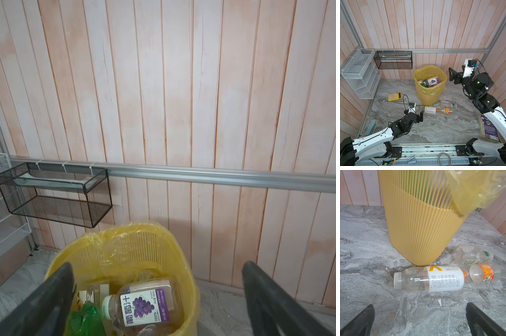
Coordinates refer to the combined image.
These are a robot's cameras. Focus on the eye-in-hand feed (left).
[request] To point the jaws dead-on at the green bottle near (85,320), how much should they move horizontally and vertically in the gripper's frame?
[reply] Left: 138 mm, down: 302 mm
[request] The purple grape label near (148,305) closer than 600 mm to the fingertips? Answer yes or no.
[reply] Yes
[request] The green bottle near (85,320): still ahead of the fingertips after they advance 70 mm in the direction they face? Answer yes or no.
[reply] Yes
